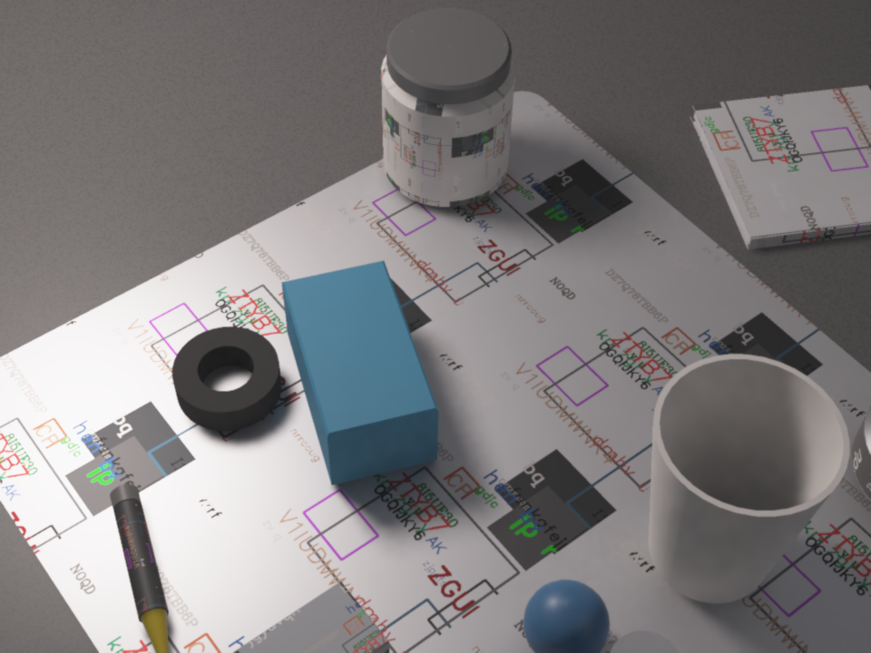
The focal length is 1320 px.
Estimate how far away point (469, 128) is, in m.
0.801
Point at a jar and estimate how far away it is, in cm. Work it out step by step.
Position in the image: (447, 106)
Endpoints: (448, 8), (448, 206)
Size in the image = 206 − 8 = 198 px
Physical size ≈ 12.3 cm
Distance from the camera = focal length × physical size ÷ size in the image = 1320 × 12.3 ÷ 198 = 82.0 cm
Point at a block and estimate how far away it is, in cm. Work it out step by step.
Position in the image: (360, 372)
Endpoints: (333, 271), (391, 470)
Size in the image = √((391 − 333)² + (470 − 271)²) = 207 px
Physical size ≈ 11.9 cm
Distance from the camera = focal length × physical size ÷ size in the image = 1320 × 11.9 ÷ 207 = 75.9 cm
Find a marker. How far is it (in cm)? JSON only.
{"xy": [141, 564], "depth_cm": 67.9}
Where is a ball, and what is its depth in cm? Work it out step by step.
Position in the image: (566, 618)
Endpoints: (523, 616), (608, 616)
Size in the image = 608 − 523 = 85 px
Physical size ≈ 4.1 cm
Distance from the camera = focal length × physical size ÷ size in the image = 1320 × 4.1 ÷ 85 = 63.7 cm
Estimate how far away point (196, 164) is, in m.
0.882
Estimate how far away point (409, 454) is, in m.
0.726
